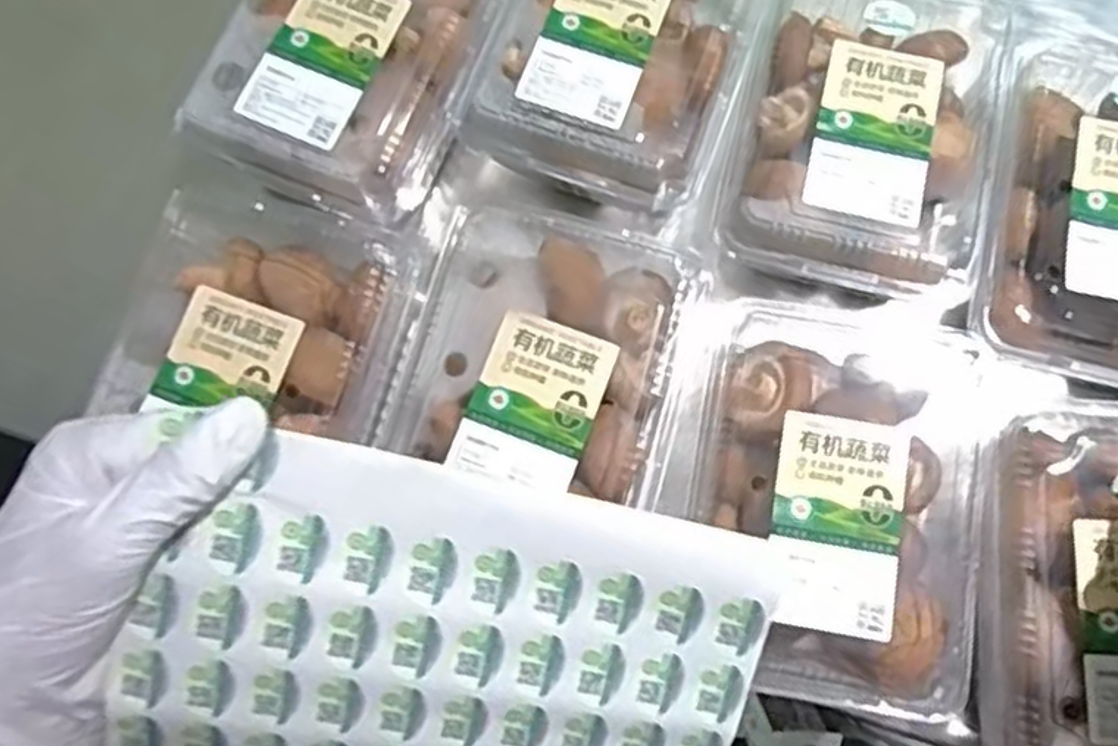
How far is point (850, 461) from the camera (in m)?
0.399
